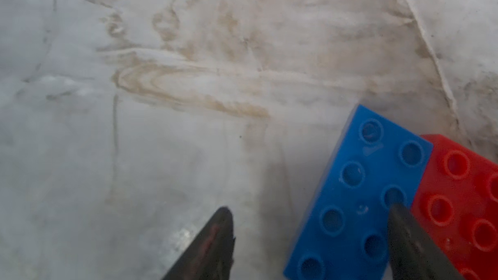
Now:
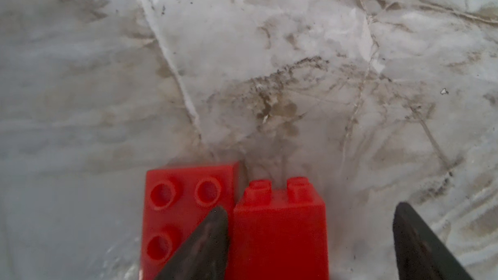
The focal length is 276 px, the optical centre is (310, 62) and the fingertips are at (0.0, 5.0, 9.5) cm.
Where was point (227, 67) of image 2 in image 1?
[484, 59]
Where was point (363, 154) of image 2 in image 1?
out of view
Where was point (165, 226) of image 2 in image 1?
[453, 196]
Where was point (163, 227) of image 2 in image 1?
[451, 196]
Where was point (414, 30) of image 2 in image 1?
out of view
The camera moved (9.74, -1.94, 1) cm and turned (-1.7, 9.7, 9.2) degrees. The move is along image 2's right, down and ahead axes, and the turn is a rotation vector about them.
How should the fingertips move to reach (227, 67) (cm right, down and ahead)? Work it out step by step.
Match in image 1: (484, 59)
Lens distortion: small
With the camera's turn undone = (484, 59) rotated by (1.7, -9.7, -9.2) degrees = (422, 29)
Parallax in x = 422 - 227 = 195 px
Pixels from centre = 422 - 310 = 112 px
Depth = (focal length * move right - pixels from centre * move ahead) / parallax = (276 * 9.74 - 112 * 1) / 195 = (2688.24 - 112) / 195 = 2576.24 / 195 = 13.2 cm
Right of the camera = (x - centre x) * depth / focal length = (227 - 310) * 13.2 / 276 = -4.0 cm
Down from the camera = (y - centre y) * depth / focal length = (67 - 62) * 13.2 / 276 = 0.2 cm
Offset = (right, down, depth) - fingertips = (-4.0, 0.2, 13.2) - (0.0, 5.0, 9.5) = (-4.0, -4.8, 3.7) cm
Between the fingers? no
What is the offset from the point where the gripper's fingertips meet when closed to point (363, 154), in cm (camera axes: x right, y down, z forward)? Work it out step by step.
Match in image 1: out of view, so can't triangulate
Depth ≈ 13.2 cm
Right of the camera ≈ 2.5 cm
Down from the camera ≈ 4.1 cm
Offset = (right, down, depth) - fingertips = (2.5, 4.1, 13.2) - (0.0, 5.0, 9.5) = (2.5, -0.9, 3.7) cm
Between the fingers? no
